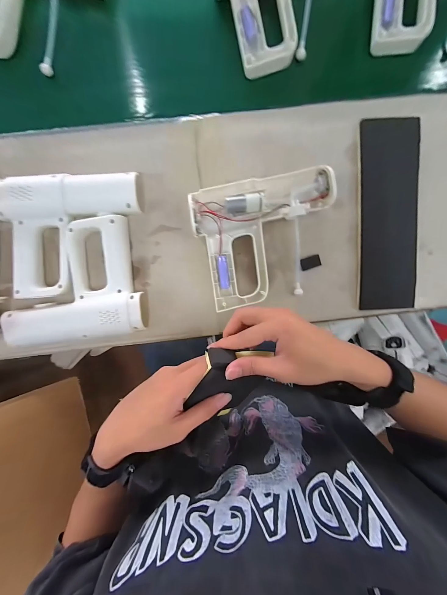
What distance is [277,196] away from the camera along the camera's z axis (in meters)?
0.362

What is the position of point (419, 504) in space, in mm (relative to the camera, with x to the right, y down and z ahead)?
(187, 197, 227)

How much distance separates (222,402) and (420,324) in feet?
2.735

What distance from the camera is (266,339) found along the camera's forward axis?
250mm

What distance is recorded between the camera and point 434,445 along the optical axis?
0.290m

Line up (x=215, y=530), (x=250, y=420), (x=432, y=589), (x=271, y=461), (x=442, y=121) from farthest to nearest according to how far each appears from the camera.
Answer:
(x=442, y=121) → (x=250, y=420) → (x=271, y=461) → (x=215, y=530) → (x=432, y=589)

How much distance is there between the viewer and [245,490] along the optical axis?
0.241 metres

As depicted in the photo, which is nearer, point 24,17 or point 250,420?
point 250,420

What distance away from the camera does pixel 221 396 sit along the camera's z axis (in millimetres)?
277

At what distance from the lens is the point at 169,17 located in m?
0.419

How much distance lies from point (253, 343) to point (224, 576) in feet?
0.586

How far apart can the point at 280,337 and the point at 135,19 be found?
1.892ft

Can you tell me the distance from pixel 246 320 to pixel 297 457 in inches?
6.53

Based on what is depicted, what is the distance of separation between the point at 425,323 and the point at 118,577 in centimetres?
95.4

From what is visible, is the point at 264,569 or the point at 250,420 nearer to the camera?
the point at 264,569

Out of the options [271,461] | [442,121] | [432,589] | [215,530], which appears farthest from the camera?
[442,121]

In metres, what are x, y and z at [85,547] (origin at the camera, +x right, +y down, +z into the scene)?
(-0.162, 0.293, 0.279)

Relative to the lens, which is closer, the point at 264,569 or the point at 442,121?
the point at 264,569

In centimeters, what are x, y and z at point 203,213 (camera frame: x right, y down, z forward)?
(-3.0, -12.9, 36.3)

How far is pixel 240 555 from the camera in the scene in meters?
0.189

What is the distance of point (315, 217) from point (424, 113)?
0.225 metres

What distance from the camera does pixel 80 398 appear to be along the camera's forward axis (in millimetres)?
439

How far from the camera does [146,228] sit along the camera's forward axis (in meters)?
0.379
